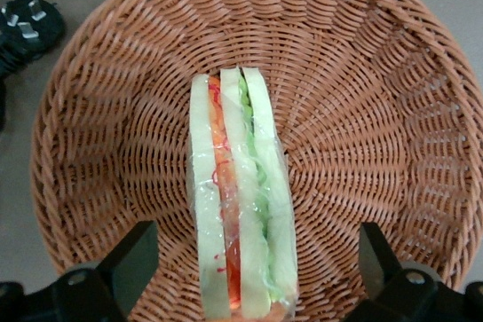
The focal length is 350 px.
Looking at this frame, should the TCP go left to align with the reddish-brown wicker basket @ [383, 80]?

no

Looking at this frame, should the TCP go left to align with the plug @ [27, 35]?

yes

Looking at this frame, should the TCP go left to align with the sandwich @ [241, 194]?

yes

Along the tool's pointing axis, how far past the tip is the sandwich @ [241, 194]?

about 1.0 centimeters

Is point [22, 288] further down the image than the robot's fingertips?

yes

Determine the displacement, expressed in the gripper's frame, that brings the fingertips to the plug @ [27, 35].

16.3 centimeters to the left / 9.6 centimeters up / 8.6 centimeters forward

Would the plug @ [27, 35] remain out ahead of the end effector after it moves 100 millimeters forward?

no

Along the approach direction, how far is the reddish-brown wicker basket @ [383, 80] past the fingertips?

about 10.4 centimeters

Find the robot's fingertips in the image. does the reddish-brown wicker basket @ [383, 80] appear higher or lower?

higher

